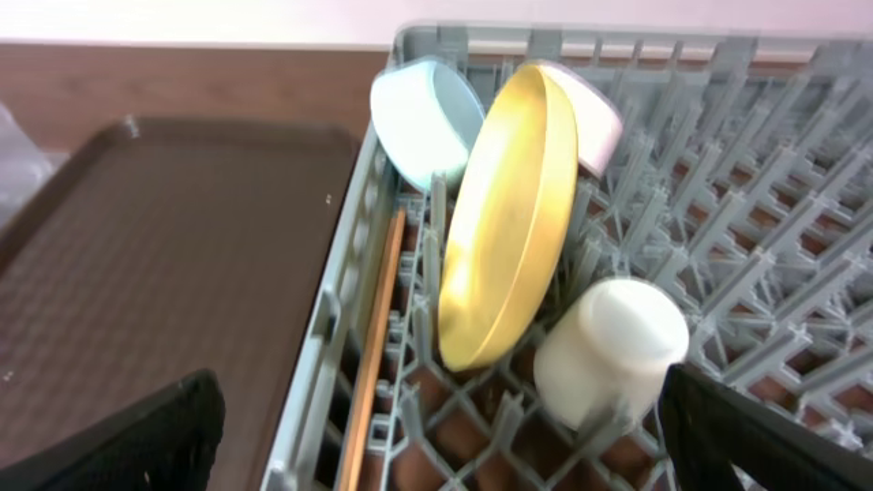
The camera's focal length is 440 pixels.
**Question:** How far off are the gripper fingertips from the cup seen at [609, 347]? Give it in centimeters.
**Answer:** 16.1 cm

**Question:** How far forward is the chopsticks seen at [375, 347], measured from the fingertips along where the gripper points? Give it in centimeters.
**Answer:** 18.5 cm

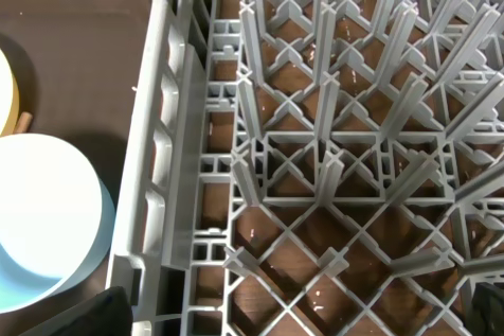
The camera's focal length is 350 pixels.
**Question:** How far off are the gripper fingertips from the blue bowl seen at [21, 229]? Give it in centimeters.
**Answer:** 27.0 cm

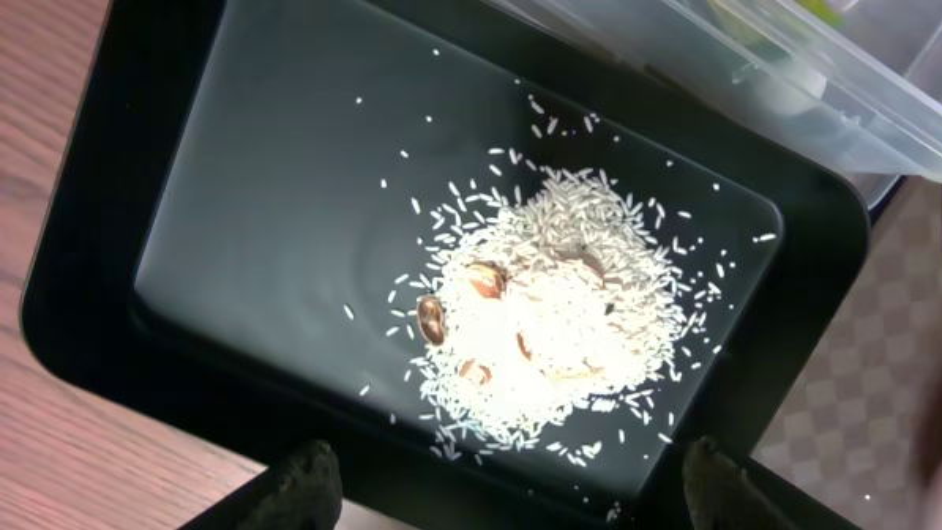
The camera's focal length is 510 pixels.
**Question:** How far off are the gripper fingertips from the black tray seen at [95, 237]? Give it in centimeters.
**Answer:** 19.8 cm

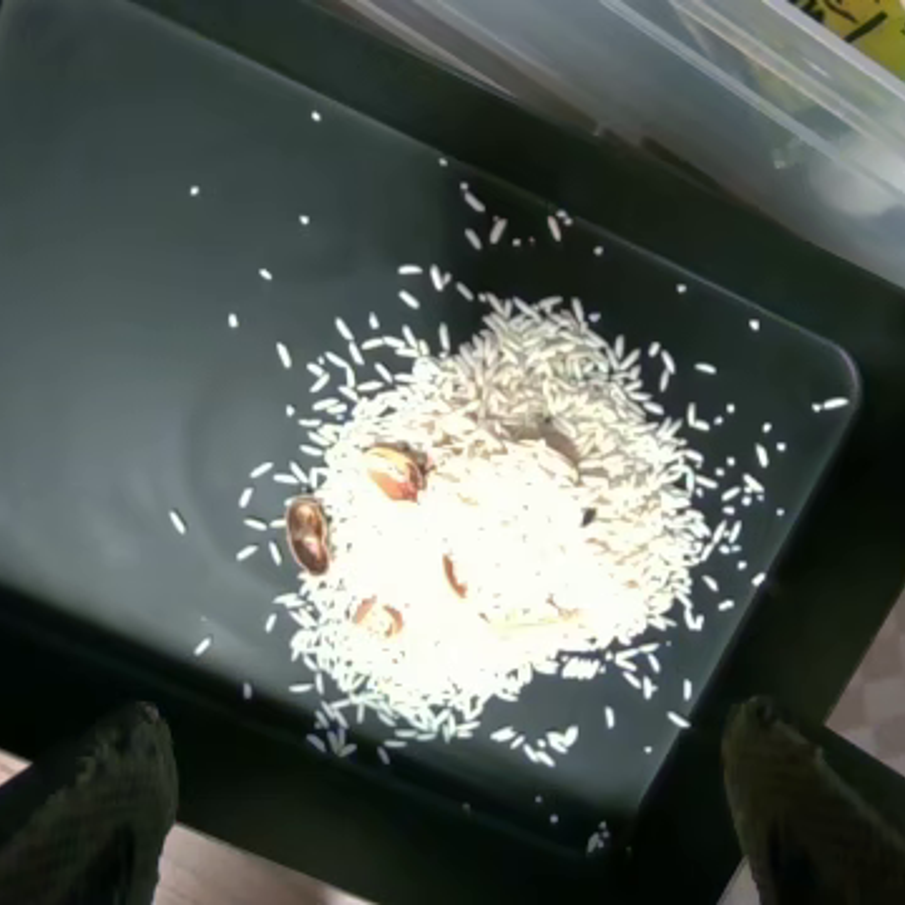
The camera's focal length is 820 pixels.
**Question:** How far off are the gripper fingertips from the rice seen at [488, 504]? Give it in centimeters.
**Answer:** 12.3 cm

